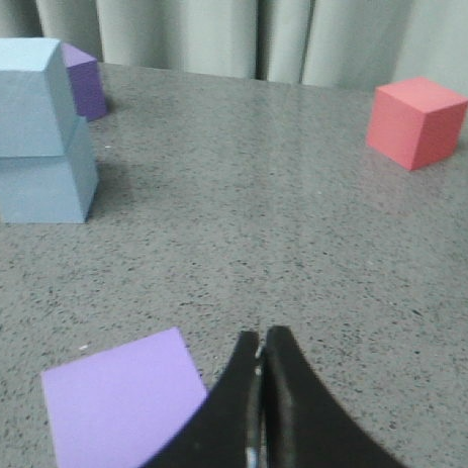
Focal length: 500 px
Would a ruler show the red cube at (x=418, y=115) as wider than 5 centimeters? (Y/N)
Y
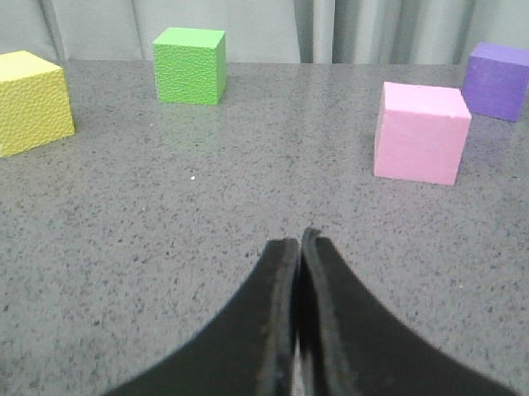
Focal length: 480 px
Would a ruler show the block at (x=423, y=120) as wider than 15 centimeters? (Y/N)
N
